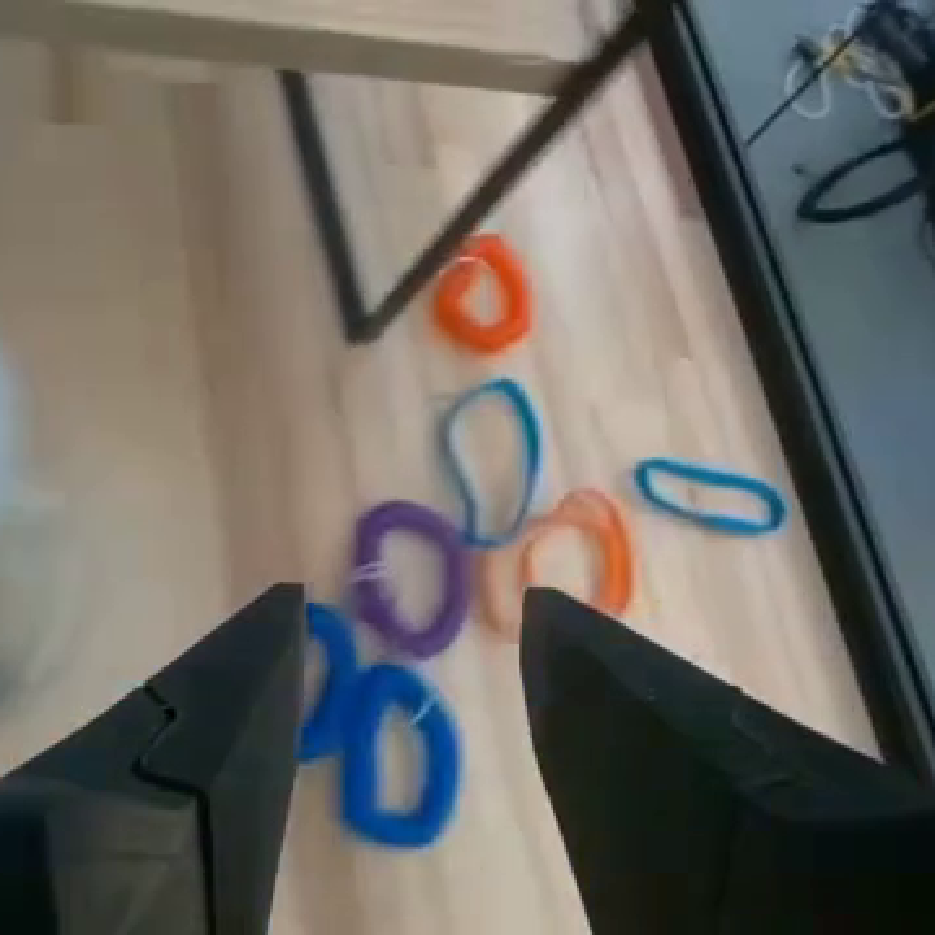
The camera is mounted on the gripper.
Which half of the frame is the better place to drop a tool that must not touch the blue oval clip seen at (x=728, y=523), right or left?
Left.
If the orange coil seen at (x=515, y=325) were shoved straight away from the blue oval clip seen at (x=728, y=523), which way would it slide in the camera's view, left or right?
Left.
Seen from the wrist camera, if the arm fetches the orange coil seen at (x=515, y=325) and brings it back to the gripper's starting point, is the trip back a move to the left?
Yes.
